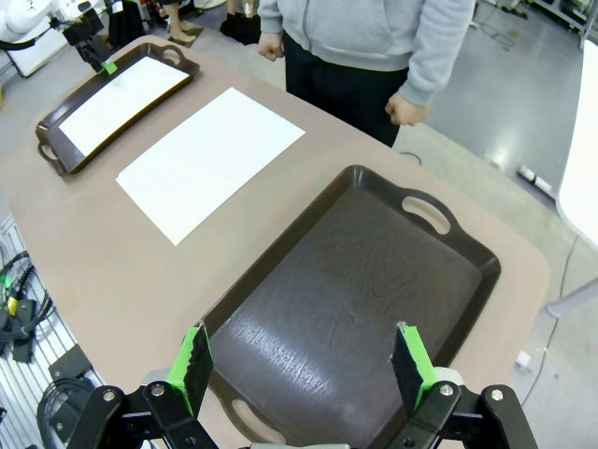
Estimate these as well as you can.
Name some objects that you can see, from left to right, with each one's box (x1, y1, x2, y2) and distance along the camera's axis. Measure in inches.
- dark brown serving tray: [36, 43, 199, 176], 24.4 in
- white paper sheet: [59, 57, 189, 156], 27.2 in
- white paper sheet: [117, 88, 305, 245], 21.9 in
- dark brown serving tray: [205, 167, 500, 448], 16.9 in

